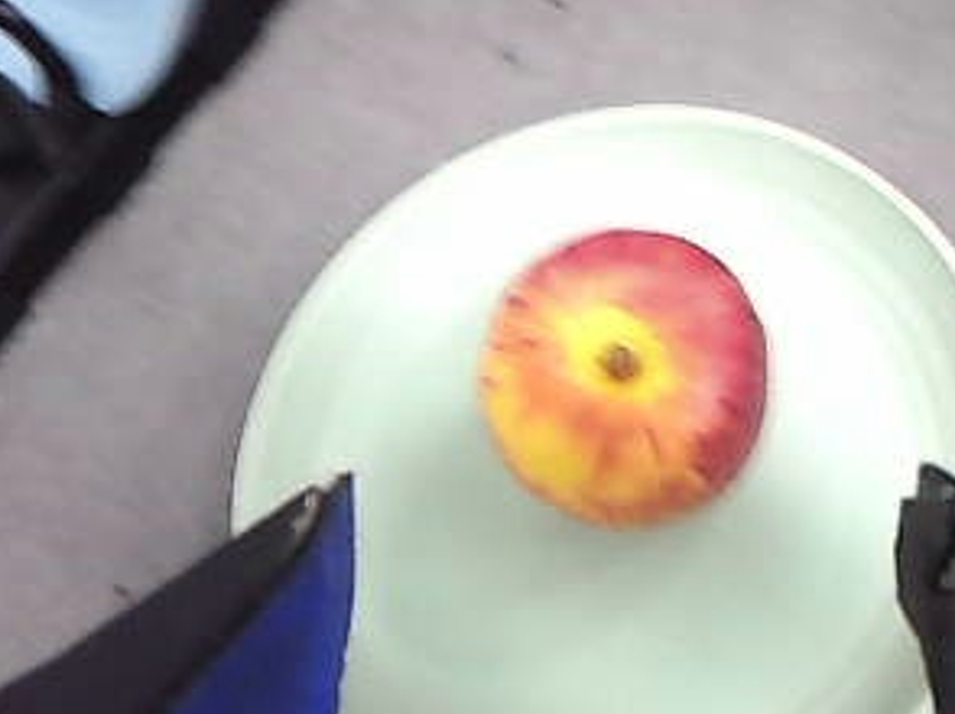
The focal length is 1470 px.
[request] Rotate the picture 90 degrees anticlockwise: which edge, bottom or top, is the apple now closer to?
[reply] Top.
[request] Someone directly in front of the camera, looking back at it, wants to face the apple. Should they turn left or right?
[reply] Left.
